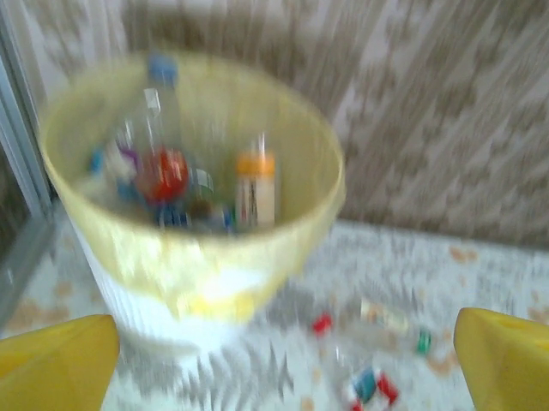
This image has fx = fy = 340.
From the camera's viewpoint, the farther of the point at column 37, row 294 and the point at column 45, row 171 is the point at column 45, row 171.
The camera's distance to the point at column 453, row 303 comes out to 62.6 cm.
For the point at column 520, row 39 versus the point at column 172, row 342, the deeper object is the point at column 520, row 39.
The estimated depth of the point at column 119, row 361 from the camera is 42.4 cm.
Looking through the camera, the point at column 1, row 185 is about 49.1 cm away.
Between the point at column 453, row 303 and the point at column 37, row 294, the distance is 68.6 cm.
